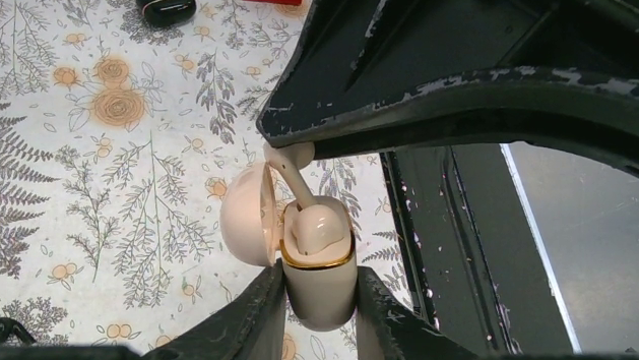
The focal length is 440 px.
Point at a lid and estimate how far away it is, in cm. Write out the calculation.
Location: (250, 229)
Endpoints: (220, 221), (276, 212)
Size in the image = √((276 - 220)² + (221 - 212)²) = 57 px
Physical size ≈ 1.6 cm
Depth = focal length · physical size / size in the image = 440 · 1.6 / 57 = 12.4 cm
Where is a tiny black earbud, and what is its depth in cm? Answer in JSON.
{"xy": [5, 327], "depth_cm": 29.1}
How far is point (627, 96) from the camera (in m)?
0.077
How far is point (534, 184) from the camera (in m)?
0.441
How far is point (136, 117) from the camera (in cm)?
38.4
